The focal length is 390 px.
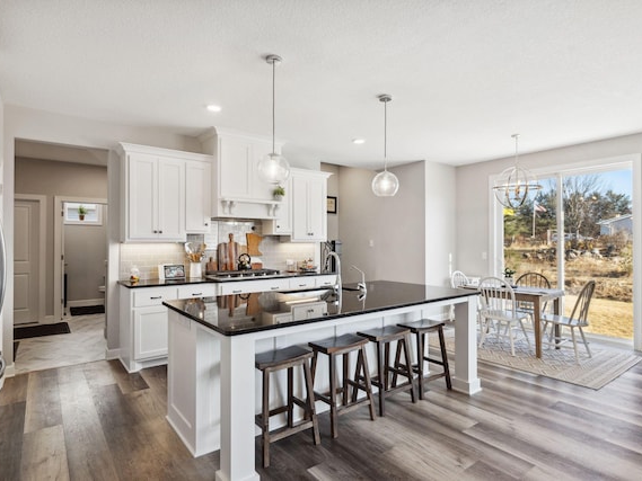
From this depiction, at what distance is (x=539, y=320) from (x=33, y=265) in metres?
7.41

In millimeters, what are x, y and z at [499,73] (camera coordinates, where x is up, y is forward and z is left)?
(1311, 3088, -1397)

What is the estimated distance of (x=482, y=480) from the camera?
7.06ft

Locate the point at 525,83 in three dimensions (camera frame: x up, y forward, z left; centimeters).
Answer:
(131, 329, -170)

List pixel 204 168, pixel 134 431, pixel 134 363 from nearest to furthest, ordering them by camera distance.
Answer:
pixel 134 431 → pixel 134 363 → pixel 204 168

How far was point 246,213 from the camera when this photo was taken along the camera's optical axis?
4.93 metres

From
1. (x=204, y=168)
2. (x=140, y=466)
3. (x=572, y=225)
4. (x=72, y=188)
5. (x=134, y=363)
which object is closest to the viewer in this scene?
(x=140, y=466)

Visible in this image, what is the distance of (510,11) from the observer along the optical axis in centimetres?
227

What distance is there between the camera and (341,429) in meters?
2.69

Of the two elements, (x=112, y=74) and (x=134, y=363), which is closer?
(x=112, y=74)

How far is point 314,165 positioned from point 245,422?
4.41 meters

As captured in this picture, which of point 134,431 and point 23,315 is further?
point 23,315

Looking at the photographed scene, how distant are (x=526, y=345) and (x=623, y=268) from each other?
1.62 metres

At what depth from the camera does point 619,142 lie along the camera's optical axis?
4955 mm

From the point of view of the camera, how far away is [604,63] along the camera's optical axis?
9.61ft

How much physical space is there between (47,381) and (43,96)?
8.74 feet

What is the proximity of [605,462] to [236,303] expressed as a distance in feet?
8.10

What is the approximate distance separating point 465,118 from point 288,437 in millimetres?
3552

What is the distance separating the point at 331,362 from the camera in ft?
8.38

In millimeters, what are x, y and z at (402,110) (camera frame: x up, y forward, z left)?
(1314, 3963, -820)

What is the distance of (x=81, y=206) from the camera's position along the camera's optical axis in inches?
296

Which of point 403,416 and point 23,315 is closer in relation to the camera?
point 403,416

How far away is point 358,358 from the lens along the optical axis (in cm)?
287
